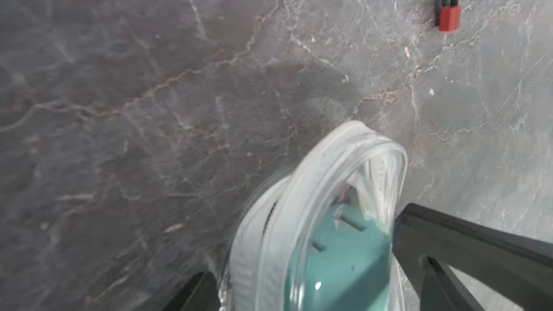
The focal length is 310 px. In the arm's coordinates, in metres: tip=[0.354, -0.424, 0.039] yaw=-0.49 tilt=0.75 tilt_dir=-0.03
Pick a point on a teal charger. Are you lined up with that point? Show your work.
Teal charger: at (336, 303)
Where the gripper would land if lowered straight down: (315, 291)
Gap right in the image ≈ 0.005 m
Gap up in the image ≈ -0.004 m
Image right, in the arm's axes = (cos(yaw), sin(yaw)) = (cos(-0.49), sin(-0.49)) = (0.882, -0.471)
Image up, in the arm's axes = (-sin(yaw), cos(yaw)) = (0.471, 0.882)
Move = gap right × image right + gap up × image up = 0.005 × (0.882, -0.471) + (-0.004) × (0.471, 0.882) = (0.003, -0.006) m
New position = tip + move = (0.354, -0.424) + (0.003, -0.006) = (0.357, -0.430) m
Distance to move = √(0.003² + (-0.006)²) = 0.007 m
Lined up (within 0.02 m)? 0.007 < 0.02, so yes
